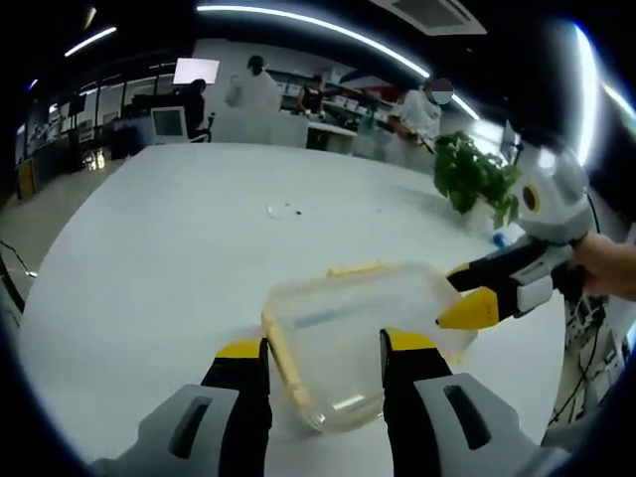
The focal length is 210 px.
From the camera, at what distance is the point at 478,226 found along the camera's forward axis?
1.769 feet

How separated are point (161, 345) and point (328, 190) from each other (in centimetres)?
46.7

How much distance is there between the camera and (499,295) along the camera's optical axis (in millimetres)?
108

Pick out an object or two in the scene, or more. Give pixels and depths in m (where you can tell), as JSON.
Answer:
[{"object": "clear plastic food container", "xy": [358, 343]}, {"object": "white table", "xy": [169, 248], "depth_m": 0.223}]

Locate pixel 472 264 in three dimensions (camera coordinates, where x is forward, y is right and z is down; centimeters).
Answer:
(18.2, 15.7, 2.8)

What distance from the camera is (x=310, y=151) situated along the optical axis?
886 millimetres

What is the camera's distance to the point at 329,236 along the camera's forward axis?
0.34m

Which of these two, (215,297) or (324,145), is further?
(324,145)

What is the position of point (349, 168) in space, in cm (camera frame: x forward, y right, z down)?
(77.3, 9.5, -26.8)

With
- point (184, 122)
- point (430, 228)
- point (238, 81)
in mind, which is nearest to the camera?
point (430, 228)

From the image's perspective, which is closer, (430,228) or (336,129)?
(430,228)

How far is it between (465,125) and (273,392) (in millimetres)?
5993

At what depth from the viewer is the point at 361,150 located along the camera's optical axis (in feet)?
8.13

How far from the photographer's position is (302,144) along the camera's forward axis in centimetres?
92.2

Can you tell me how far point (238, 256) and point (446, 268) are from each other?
0.36 m

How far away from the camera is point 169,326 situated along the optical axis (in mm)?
146

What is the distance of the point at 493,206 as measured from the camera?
501 millimetres

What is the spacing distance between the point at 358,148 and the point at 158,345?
2.72 metres
